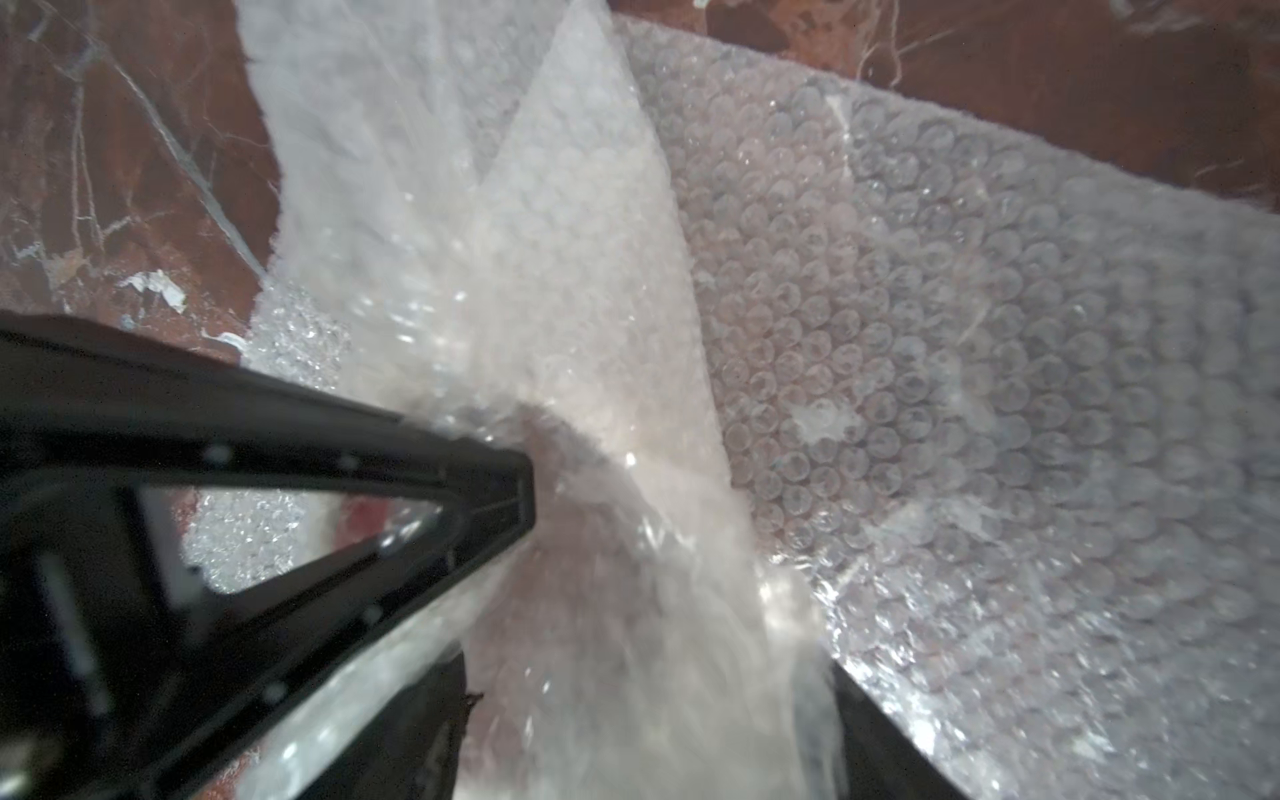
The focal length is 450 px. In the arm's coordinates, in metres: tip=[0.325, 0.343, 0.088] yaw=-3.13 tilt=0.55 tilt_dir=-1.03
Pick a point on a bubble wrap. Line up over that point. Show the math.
Bubble wrap: pixel (993, 323)
Where the gripper would land: (688, 549)
Error right in the image ≈ 0.096 m
Error up in the image ≈ 0.075 m
Image right, in the arm's axes = (cos(yaw), sin(yaw)) = (cos(-3.13), sin(-3.13)) = (-1.000, -0.012)
Image up, in the arm's axes = (-sin(yaw), cos(yaw)) = (0.012, -1.000)
Move = error right × image right + error up × image up = 0.096 × (-1.000, -0.012) + 0.075 × (0.012, -1.000) = (-0.095, -0.076) m
Target = tip + move = (0.325, 0.343) + (-0.095, -0.076) = (0.230, 0.267) m
Length of the move = √((-0.095)² + (-0.076)²) = 0.122 m
Lined up already (within 0.02 m)? 0.122 ≥ 0.02, so no
